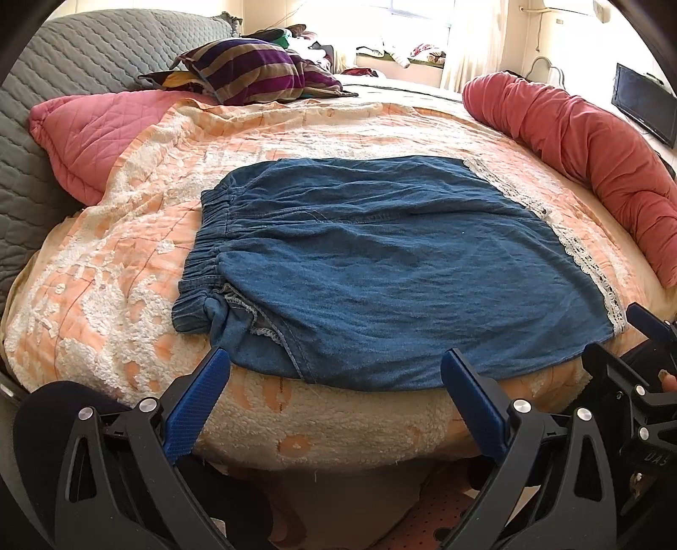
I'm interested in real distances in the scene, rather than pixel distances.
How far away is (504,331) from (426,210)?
0.518 ft

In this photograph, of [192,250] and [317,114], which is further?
[317,114]

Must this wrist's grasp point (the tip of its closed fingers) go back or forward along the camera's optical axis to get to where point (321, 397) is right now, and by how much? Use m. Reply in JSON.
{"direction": "forward", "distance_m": 0.030}

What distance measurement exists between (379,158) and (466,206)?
0.182m

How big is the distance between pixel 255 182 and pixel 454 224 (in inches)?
9.35

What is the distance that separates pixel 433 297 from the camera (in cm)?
20.1

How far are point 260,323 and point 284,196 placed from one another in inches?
6.74

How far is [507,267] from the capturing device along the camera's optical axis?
8.94 inches

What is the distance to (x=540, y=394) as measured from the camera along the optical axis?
165 mm

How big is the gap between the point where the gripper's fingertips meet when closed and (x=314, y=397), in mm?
55

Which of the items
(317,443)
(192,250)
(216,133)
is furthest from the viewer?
(216,133)

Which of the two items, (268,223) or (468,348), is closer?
(468,348)

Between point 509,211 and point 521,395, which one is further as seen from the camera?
point 509,211

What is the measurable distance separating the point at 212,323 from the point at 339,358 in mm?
86

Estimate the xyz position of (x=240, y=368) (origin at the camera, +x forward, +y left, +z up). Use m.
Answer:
(0.163, 0.066, -0.061)

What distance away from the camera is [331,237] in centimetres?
23.7

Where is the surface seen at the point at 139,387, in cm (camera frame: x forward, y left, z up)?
(14.1, 14.8, -8.2)

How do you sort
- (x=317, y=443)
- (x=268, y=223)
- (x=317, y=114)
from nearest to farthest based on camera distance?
(x=317, y=443), (x=268, y=223), (x=317, y=114)

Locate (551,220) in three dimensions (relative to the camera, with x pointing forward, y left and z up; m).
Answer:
(0.330, -0.374, 0.103)

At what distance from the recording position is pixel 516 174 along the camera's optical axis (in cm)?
45.2

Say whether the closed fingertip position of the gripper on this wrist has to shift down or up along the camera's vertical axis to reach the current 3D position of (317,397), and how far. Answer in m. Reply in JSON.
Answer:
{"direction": "down", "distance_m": 0.044}

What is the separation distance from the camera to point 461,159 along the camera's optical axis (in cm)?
43.8

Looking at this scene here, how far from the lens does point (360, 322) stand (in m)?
0.178

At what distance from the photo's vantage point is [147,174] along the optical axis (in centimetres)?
33.6

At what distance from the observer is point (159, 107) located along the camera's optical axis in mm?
395

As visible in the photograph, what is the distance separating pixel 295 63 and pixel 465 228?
82.0cm

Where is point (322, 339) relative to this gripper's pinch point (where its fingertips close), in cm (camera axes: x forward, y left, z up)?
(2.6, 0.8, -0.3)
